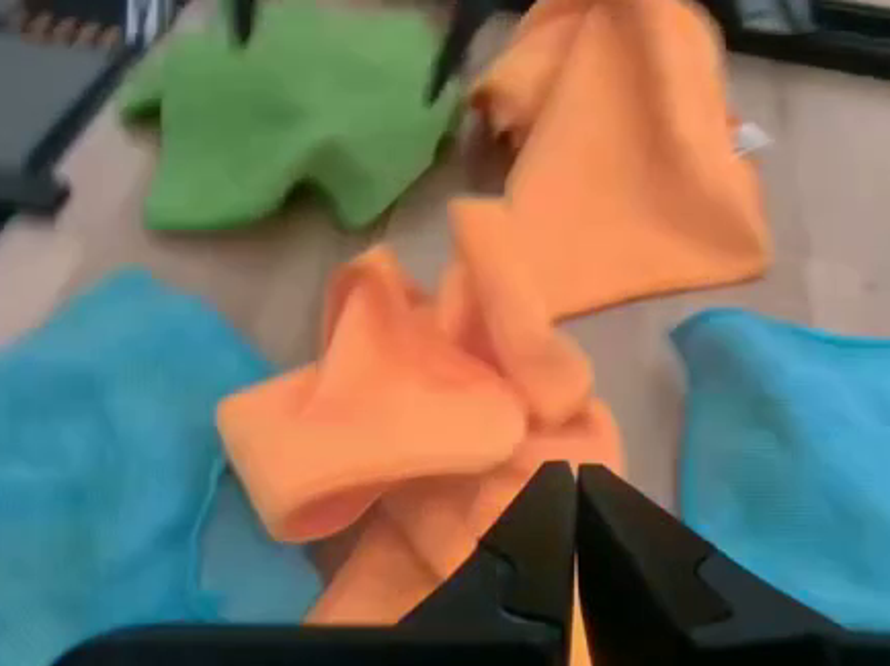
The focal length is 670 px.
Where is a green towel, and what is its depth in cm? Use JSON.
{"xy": [292, 111], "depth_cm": 33.7}
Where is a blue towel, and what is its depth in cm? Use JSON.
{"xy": [878, 484], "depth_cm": 25.2}
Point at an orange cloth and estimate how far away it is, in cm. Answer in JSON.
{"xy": [396, 439], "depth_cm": 22.3}
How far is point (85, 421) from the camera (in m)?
0.25
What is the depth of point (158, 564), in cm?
22.6
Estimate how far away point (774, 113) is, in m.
0.46
